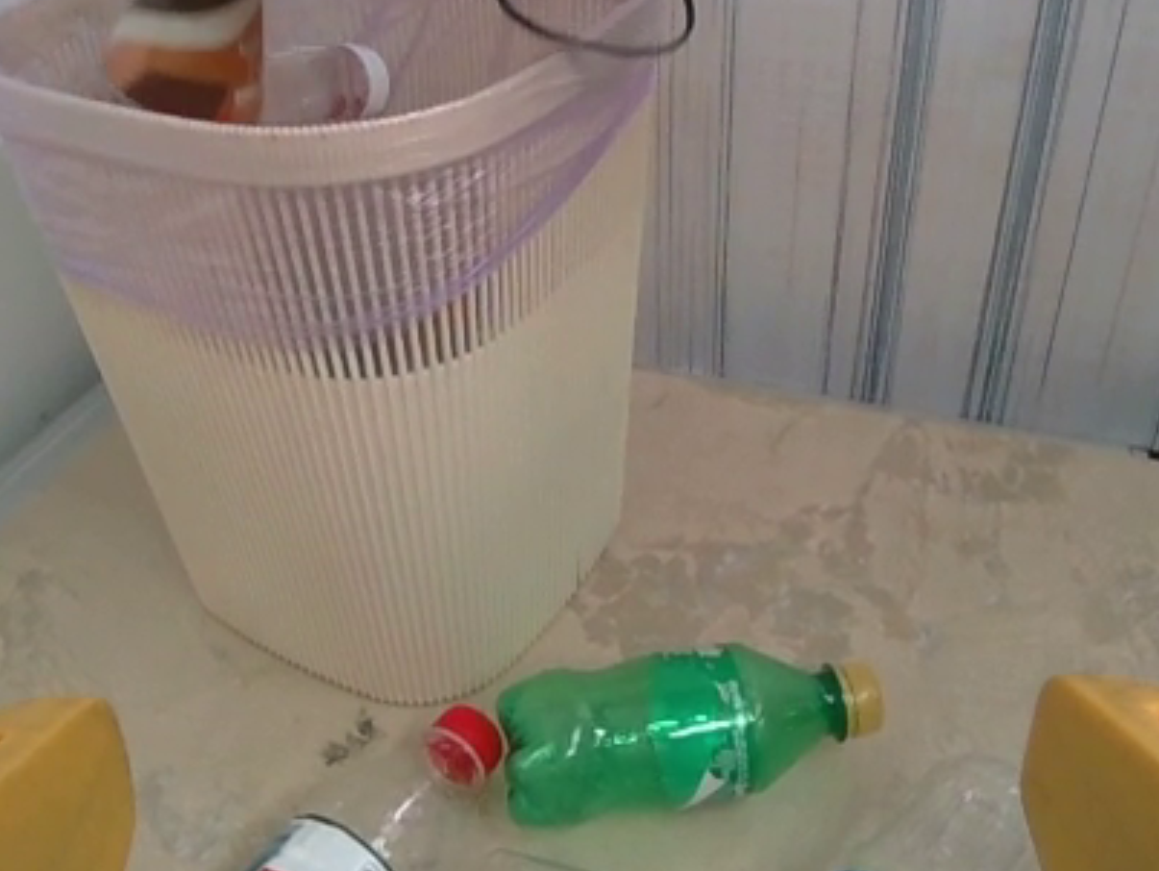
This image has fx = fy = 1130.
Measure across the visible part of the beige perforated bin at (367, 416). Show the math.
Real span ≈ 25.6 cm
Edge pixels: (111, 397), (651, 156)
Span in pixels = √((651 - 111)² + (397 - 156)²) = 591 px
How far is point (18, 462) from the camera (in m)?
0.72
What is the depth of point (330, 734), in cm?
51.5
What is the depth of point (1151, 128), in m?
0.62
